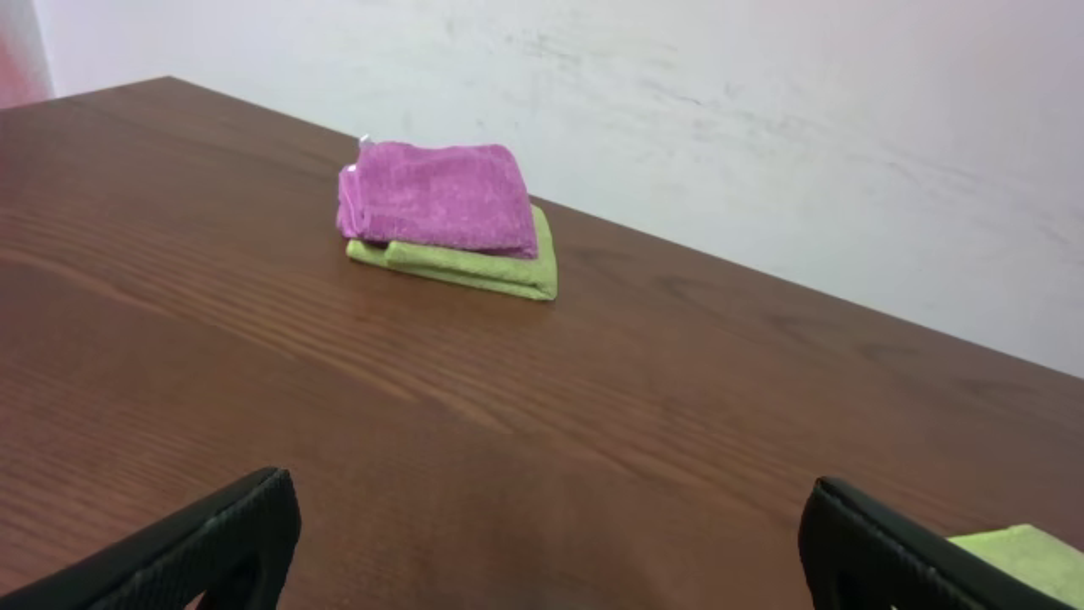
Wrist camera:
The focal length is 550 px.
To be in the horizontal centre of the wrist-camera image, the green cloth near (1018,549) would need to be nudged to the left.
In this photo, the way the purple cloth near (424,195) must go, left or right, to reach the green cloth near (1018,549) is right.
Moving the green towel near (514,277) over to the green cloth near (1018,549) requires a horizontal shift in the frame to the right.
